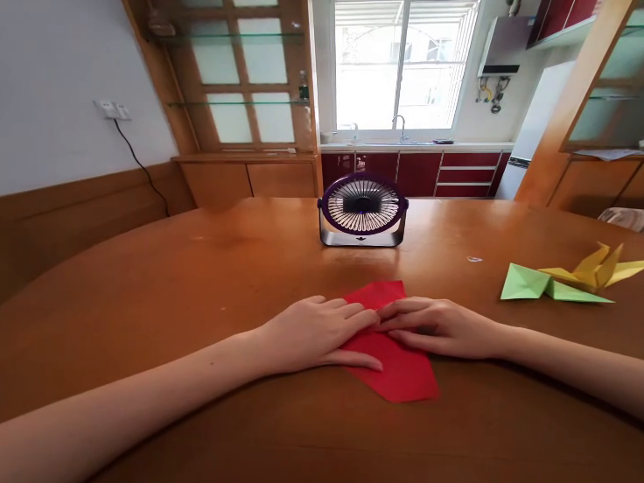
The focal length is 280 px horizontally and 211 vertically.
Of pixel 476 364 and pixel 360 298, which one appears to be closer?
pixel 476 364

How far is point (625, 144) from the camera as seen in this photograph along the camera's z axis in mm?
1735

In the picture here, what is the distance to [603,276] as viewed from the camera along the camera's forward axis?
1.110ft

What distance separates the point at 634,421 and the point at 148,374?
377 mm

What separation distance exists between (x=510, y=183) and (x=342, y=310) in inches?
109.42

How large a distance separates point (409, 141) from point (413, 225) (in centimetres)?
147.9

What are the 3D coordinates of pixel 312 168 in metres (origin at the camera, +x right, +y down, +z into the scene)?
(-0.051, -0.581, 1.745)

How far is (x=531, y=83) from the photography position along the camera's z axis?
2.948 meters

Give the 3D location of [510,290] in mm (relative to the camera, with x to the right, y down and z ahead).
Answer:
(262, 91, 362)

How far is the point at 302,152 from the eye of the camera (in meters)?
1.831

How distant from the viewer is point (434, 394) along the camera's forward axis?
22.2cm

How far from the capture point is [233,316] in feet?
1.164

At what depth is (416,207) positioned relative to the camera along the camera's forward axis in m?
4.479

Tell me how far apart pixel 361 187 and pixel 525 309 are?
36.3 cm

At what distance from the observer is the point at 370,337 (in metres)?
0.295

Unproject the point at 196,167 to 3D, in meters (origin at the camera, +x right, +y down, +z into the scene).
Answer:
(-0.754, -0.593, 1.823)

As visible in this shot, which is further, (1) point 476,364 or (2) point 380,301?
(2) point 380,301

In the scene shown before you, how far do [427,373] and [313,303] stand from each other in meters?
0.142

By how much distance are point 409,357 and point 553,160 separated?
207.5cm

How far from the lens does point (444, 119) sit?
3288 millimetres
